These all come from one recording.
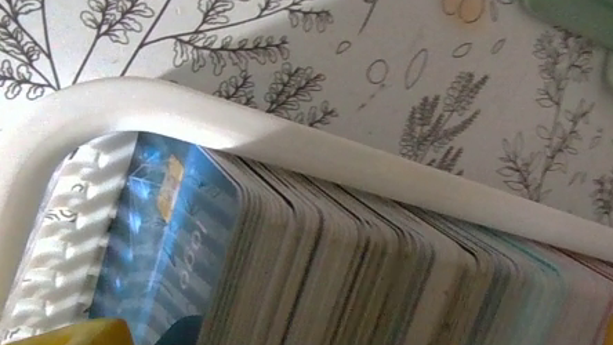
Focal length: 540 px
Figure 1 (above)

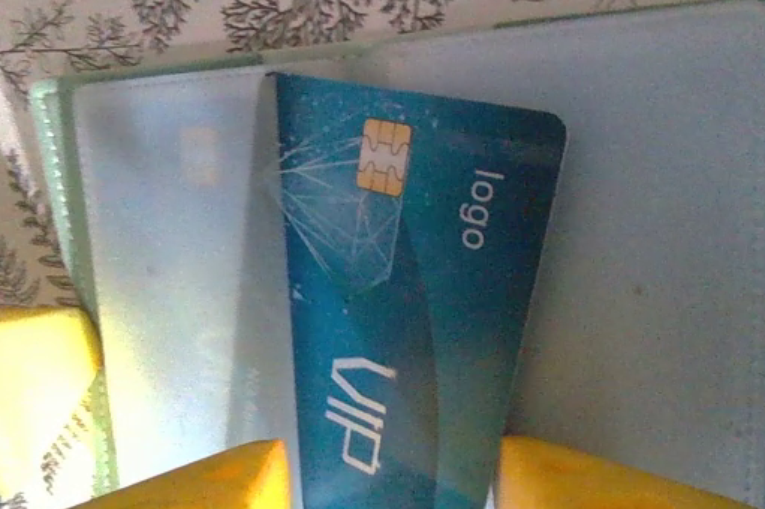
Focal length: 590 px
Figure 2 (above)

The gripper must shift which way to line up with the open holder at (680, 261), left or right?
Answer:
right
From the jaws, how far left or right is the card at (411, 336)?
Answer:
0.3 centimeters right
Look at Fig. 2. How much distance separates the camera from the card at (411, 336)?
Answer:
9.5 centimeters
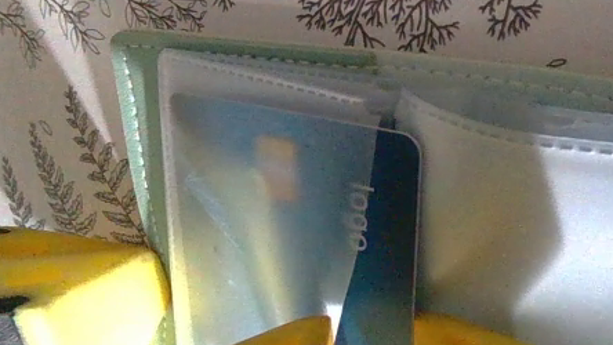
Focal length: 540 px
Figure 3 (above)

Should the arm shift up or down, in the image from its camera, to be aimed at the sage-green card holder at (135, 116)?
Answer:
up
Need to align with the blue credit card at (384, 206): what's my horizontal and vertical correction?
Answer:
0.3 centimeters right, then 2.2 centimeters up
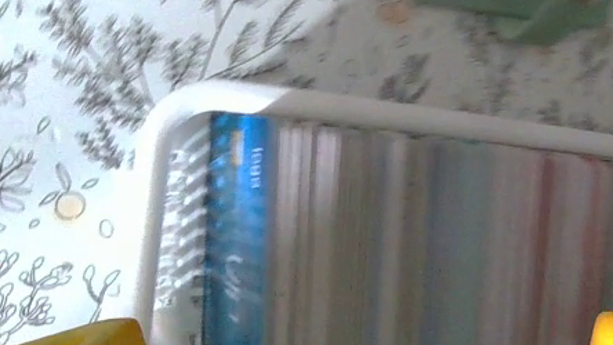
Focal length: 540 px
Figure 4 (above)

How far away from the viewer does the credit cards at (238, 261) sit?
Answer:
16.3 centimeters
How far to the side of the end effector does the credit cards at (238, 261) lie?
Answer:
3.9 centimeters left
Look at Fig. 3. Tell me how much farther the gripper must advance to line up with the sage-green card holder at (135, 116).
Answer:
4.6 centimeters
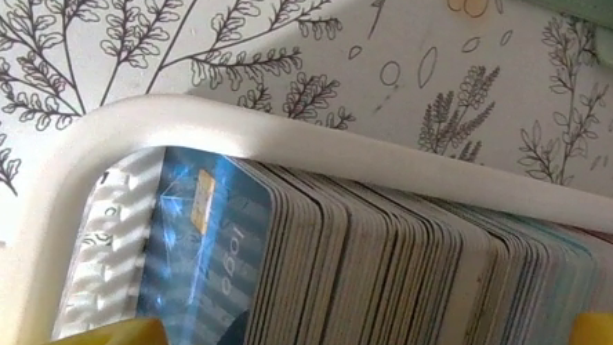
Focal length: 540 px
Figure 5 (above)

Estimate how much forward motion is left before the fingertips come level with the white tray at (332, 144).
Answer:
1.7 centimeters
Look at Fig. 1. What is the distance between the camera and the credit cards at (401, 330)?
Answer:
9.2 centimeters
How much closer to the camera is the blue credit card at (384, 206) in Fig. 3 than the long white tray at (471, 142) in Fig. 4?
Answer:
7.9 centimeters
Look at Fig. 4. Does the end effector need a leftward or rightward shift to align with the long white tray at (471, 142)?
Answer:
right
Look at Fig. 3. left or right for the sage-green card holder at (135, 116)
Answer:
left
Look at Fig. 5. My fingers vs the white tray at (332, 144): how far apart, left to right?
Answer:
0.7 centimeters left
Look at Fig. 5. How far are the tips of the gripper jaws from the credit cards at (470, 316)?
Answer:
1.9 centimeters
